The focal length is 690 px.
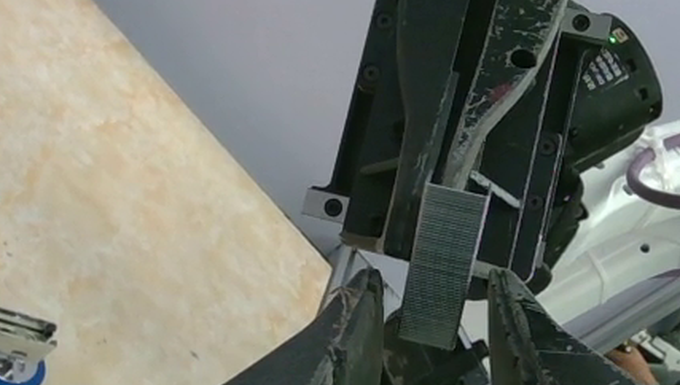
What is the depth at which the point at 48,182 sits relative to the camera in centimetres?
50.2

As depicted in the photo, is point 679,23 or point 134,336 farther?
point 679,23

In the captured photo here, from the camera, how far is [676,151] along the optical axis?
0.401 metres

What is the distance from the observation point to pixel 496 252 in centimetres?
20.3

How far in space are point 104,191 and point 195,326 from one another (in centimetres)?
12.3

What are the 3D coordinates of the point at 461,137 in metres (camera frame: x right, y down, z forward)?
(0.029, -0.013, 0.161)

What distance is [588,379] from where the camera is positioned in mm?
82

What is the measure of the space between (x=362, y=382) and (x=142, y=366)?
1.257 ft

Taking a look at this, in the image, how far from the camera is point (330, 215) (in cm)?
22.5

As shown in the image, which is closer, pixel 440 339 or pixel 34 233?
pixel 440 339

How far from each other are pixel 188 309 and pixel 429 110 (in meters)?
0.401

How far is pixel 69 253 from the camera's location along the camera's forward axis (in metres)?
0.475

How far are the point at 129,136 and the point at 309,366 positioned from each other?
56.3 centimetres

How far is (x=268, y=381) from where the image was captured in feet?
0.283

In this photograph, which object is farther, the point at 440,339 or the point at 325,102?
the point at 325,102

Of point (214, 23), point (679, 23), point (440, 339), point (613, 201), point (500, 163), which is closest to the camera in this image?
point (440, 339)

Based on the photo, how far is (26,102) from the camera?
1.763ft

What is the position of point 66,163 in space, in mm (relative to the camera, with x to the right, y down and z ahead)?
(-196, -21, 530)

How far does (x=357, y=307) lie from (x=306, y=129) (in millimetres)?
699

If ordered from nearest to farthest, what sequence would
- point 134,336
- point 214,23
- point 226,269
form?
point 134,336 → point 226,269 → point 214,23

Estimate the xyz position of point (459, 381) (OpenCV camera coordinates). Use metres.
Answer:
(0.087, 0.137, 0.491)

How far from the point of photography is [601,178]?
15.33 inches

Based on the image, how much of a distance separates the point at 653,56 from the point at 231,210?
477 mm
